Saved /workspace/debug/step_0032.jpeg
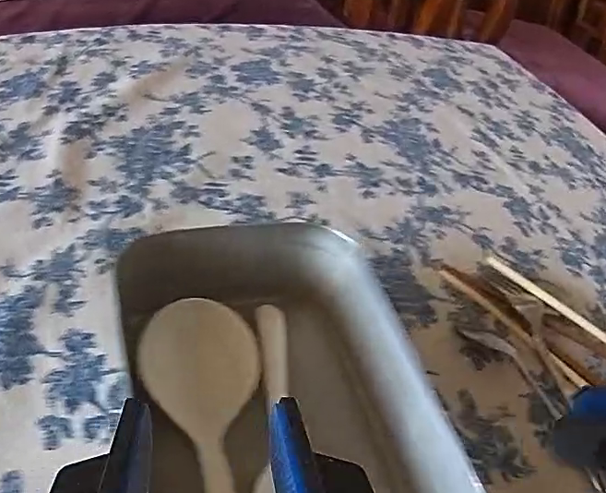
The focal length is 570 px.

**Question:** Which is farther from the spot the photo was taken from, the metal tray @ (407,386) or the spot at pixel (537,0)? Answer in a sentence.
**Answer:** Between the spot at pixel (537,0) and the metal tray @ (407,386), the one that lies farther from the camera is the spot at pixel (537,0).

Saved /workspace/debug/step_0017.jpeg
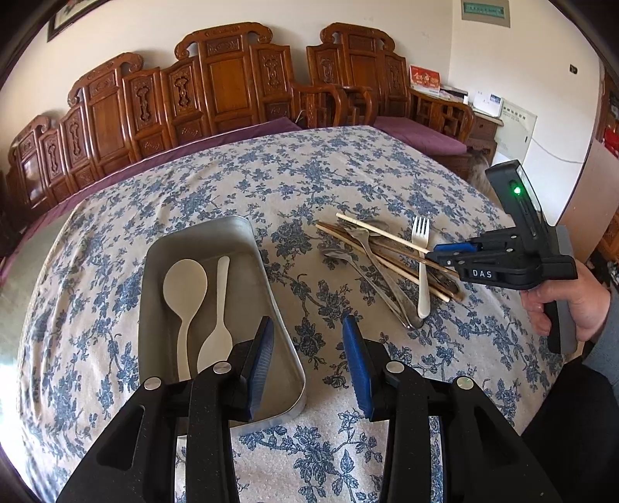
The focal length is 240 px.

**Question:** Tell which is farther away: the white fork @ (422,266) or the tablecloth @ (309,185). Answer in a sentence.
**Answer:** Measured from the camera, the farther of the white fork @ (422,266) and the tablecloth @ (309,185) is the tablecloth.

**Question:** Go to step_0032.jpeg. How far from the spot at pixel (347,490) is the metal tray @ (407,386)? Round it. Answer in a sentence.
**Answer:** The segment joining the metal tray @ (407,386) and the spot at pixel (347,490) has a length of 16 cm.

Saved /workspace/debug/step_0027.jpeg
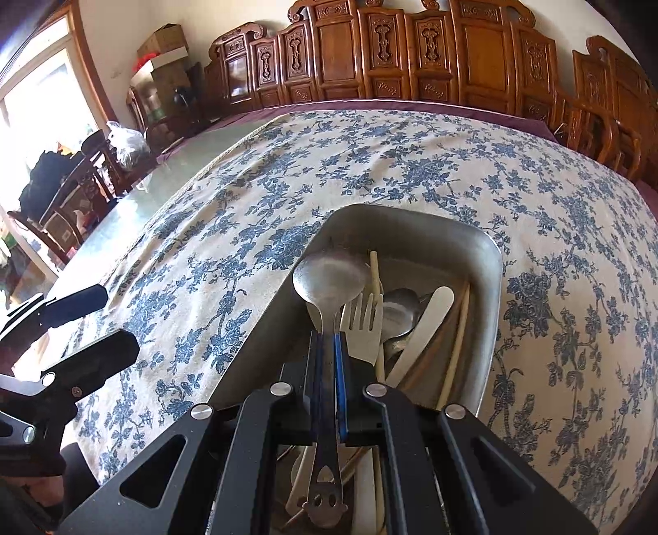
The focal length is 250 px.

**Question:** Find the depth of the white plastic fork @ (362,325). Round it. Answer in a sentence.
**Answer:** The camera sees the white plastic fork @ (362,325) at a depth of 14 cm.

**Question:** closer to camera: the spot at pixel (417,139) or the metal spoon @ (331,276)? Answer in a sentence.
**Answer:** Checking the spot at pixel (417,139) against the metal spoon @ (331,276), the one with less depth is the metal spoon @ (331,276).

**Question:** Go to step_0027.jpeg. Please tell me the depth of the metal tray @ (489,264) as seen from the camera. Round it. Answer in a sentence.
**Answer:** In camera coordinates, the metal tray @ (489,264) has a depth of 14 cm.

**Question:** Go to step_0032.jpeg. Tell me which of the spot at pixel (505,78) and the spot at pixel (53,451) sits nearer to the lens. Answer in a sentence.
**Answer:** Of the spot at pixel (53,451) and the spot at pixel (505,78), the one nearer the lens is the spot at pixel (53,451).

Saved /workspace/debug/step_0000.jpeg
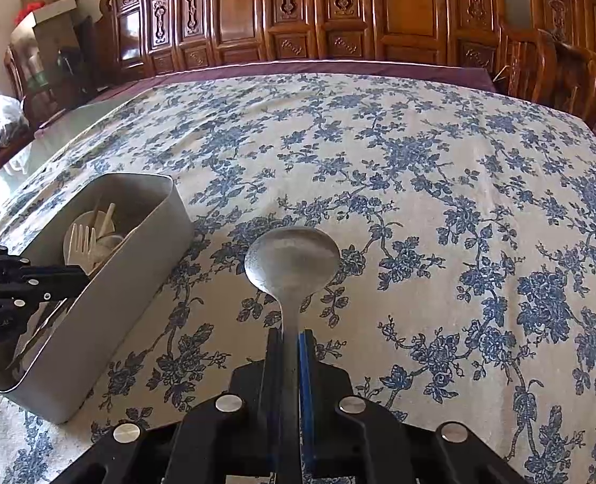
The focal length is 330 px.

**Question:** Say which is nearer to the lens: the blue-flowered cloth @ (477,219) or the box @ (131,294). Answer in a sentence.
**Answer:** In the depth comparison of the blue-flowered cloth @ (477,219) and the box @ (131,294), the closer one is the box.

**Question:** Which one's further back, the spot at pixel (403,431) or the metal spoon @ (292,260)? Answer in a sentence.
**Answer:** When the spot at pixel (403,431) and the metal spoon @ (292,260) are compared by camera distance, the farther is the metal spoon @ (292,260).

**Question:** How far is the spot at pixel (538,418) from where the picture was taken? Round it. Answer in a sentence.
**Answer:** The spot at pixel (538,418) is at a depth of 13 cm.

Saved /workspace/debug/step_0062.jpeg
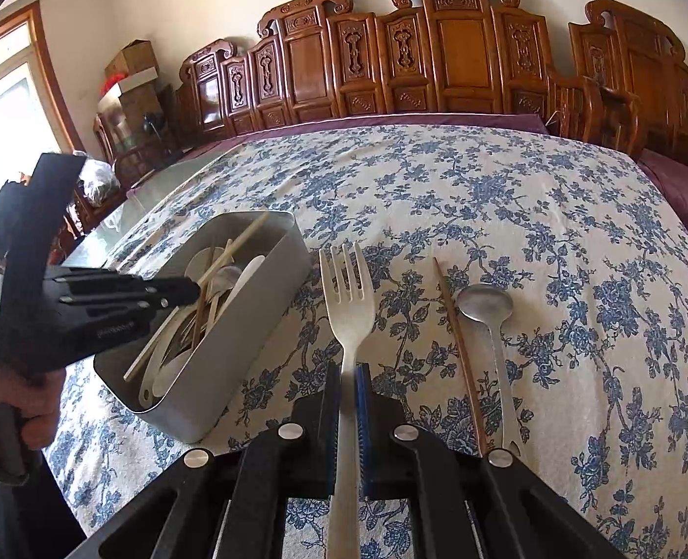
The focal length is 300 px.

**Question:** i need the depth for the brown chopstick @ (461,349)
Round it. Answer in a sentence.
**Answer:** The brown chopstick @ (461,349) has a depth from the camera of 19 cm.

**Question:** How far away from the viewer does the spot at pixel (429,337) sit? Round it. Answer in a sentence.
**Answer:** Seen from the camera, the spot at pixel (429,337) lies at a depth of 20 cm.

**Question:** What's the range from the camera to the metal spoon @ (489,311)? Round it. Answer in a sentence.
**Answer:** The metal spoon @ (489,311) sits 20 cm from the camera.

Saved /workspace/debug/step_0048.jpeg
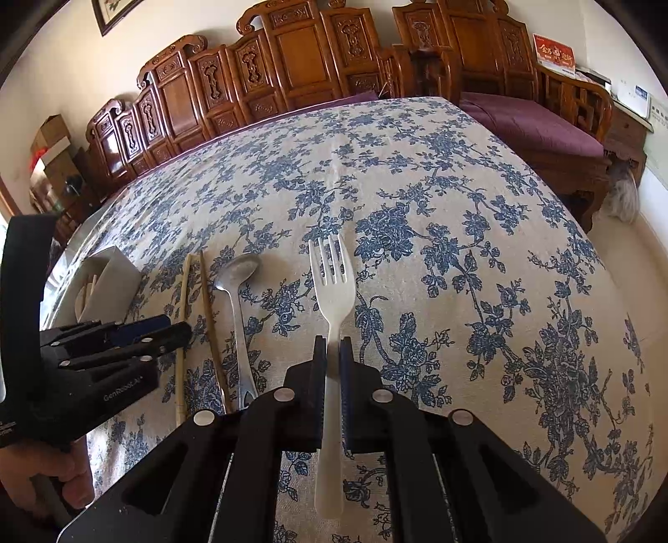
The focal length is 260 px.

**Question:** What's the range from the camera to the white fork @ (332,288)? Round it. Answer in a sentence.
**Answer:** From the lens, the white fork @ (332,288) is about 16 cm away.

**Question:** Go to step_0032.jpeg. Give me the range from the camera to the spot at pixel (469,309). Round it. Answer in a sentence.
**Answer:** The spot at pixel (469,309) appears at a camera distance of 35 cm.

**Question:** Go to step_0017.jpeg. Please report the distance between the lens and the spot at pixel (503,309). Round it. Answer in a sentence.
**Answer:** Seen from the camera, the spot at pixel (503,309) lies at a depth of 22 cm.

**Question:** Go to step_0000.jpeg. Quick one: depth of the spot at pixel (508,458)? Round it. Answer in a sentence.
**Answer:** The spot at pixel (508,458) appears at a camera distance of 12 cm.

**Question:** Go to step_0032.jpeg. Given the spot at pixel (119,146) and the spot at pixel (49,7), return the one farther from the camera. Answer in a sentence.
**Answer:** Comparing how far the spot at pixel (119,146) and the spot at pixel (49,7) are from the camera, the farther is the spot at pixel (49,7).

